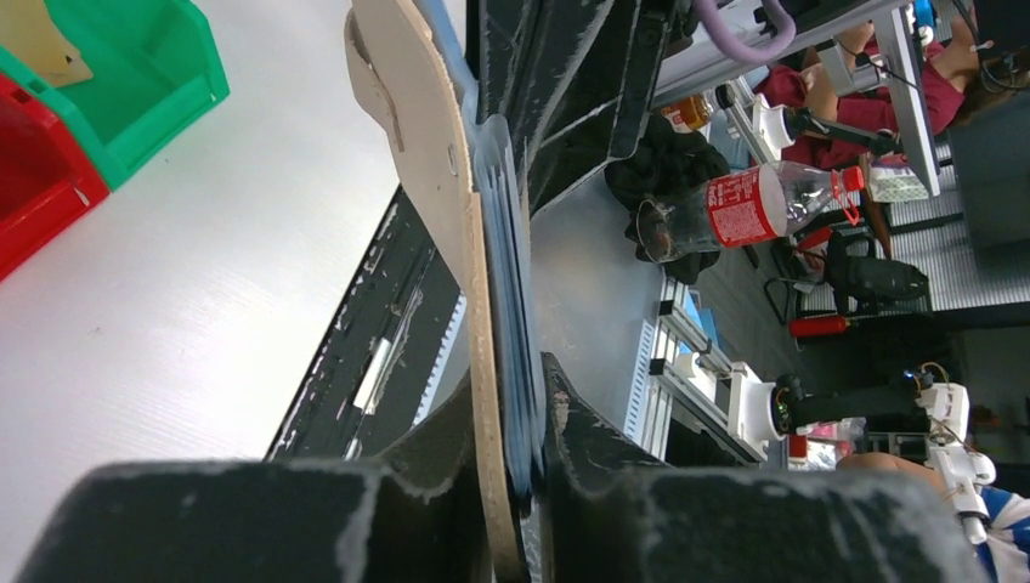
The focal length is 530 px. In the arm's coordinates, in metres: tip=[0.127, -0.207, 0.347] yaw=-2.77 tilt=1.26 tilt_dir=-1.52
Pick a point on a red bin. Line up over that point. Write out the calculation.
Red bin: pixel (51, 182)
Going straight down, the gripper lands at: (194, 400)
Offset right in the image ≈ -0.101 m
Offset up in the image ≈ 0.131 m
Image right, in the arm's axes = (cos(yaw), sin(yaw)) = (cos(-2.77), sin(-2.77)) = (-0.932, -0.363)
Image up, in the arm's axes = (-sin(yaw), cos(yaw)) = (0.363, -0.932)
Move = offset right × image right + offset up × image up = -0.101 × (-0.932, -0.363) + 0.131 × (0.363, -0.932) = (0.142, -0.085) m
New position = tip + move = (0.127, -0.207) + (0.142, -0.085) = (0.269, -0.292) m
Distance to move = √(0.142² + (-0.085)²) = 0.165 m
Already lined up (within 0.02 m)? 0.165 ≥ 0.02, so no
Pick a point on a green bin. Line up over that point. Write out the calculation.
Green bin: pixel (145, 43)
Going straight down, the gripper lands at: (194, 400)
Offset right in the image ≈ -0.070 m
Offset up in the image ≈ 0.250 m
Image right, in the arm's axes = (cos(yaw), sin(yaw)) = (cos(-2.77), sin(-2.77)) = (-0.932, -0.363)
Image up, in the arm's axes = (-sin(yaw), cos(yaw)) = (0.363, -0.932)
Move = offset right × image right + offset up × image up = -0.070 × (-0.932, -0.363) + 0.250 × (0.363, -0.932) = (0.156, -0.208) m
New position = tip + move = (0.127, -0.207) + (0.156, -0.208) = (0.283, -0.415) m
Distance to move = √(0.156² + (-0.208)²) = 0.260 m
Already lined up (within 0.02 m)? 0.260 ≥ 0.02, so no
